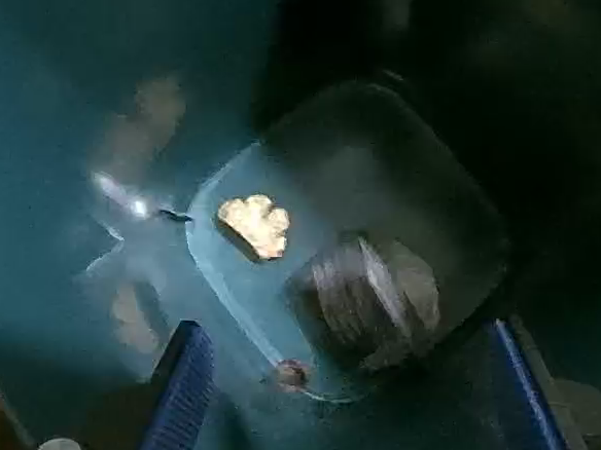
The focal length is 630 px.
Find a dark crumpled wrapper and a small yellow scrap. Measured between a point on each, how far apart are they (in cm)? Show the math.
Dark crumpled wrapper: pixel (374, 295), depth ≈ 38.1 cm
Small yellow scrap: pixel (257, 231), depth ≈ 40.3 cm
Difference across the image ≈ 8.3 cm
Depth difference = 40.3 - 38.1 = 2.2 cm
Straight-line distance = √(difference across the image² + depth difference²) = √(8.3² + 2.2²) = 8.6 cm
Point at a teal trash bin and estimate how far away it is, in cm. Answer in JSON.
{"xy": [42, 48], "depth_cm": 20.8}
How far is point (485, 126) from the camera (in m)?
0.360
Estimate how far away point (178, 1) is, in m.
0.254
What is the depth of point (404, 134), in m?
0.421
